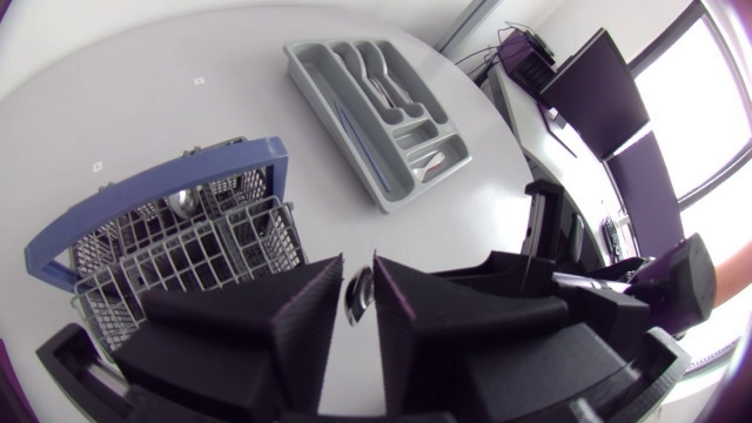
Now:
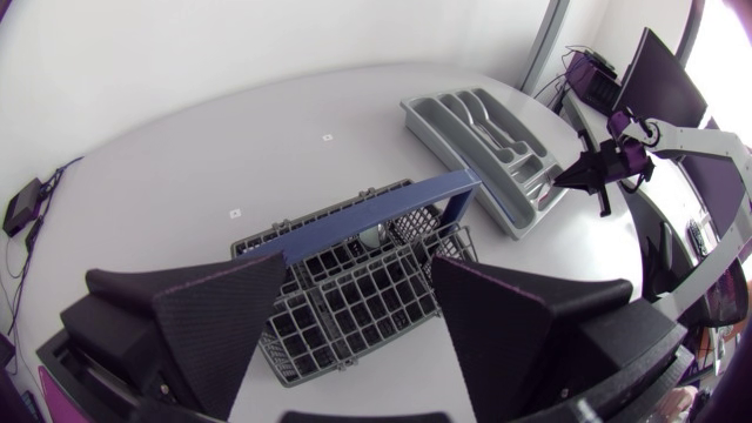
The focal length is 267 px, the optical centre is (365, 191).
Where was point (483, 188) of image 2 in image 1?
[355, 152]
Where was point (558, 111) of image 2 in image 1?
[481, 81]
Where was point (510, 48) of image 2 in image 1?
[441, 10]
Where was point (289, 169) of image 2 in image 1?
[152, 118]
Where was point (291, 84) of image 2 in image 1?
[184, 21]
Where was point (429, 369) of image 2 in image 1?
hidden
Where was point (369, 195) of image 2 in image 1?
[193, 156]
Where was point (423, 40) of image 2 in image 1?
out of view
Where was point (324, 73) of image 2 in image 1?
[222, 11]
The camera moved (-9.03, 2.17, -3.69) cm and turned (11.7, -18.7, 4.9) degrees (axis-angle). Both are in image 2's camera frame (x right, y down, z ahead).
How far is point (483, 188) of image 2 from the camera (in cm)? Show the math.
In image 1: (355, 152)
Lens distortion: too large to triangulate
Estimated depth: about 42.1 cm
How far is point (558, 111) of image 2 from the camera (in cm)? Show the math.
In image 1: (481, 81)
Lens distortion: too large to triangulate
Estimated depth: about 116.0 cm
